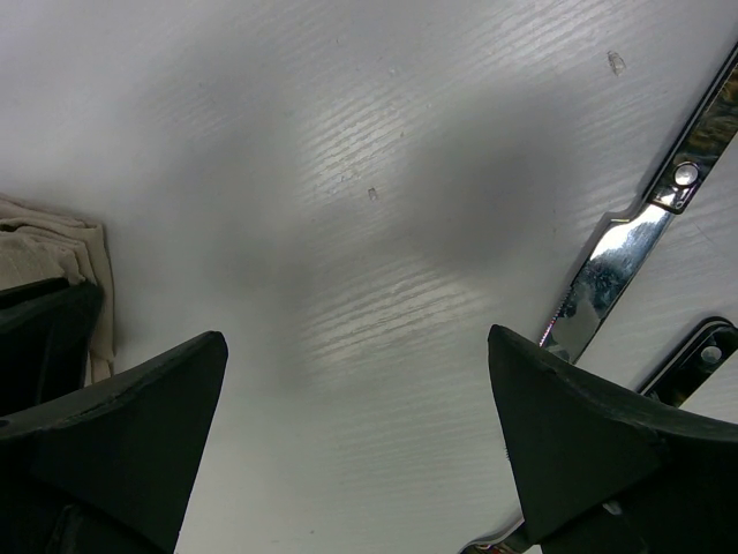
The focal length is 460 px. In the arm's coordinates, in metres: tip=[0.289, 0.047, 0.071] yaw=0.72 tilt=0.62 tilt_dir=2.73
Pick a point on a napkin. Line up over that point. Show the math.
Napkin: pixel (46, 247)
Where the gripper would land: (391, 291)
Error right in the image ≈ -0.163 m
Error up in the image ≈ 0.015 m
Image right, in the arm's axes = (cos(yaw), sin(yaw)) = (cos(0.72), sin(0.72)) = (0.752, 0.659)
Image up, in the arm's axes = (-sin(yaw), cos(yaw)) = (-0.659, 0.752)
Move = error right × image right + error up × image up = -0.163 × (0.752, 0.659) + 0.015 × (-0.659, 0.752) = (-0.132, -0.096) m
Goal = tip + move = (0.289, 0.047) + (-0.132, -0.096) = (0.157, -0.049) m
Distance to move = √((-0.132)² + (-0.096)²) = 0.163 m
Lined up already (within 0.02 m)? 0.163 ≥ 0.02, so no
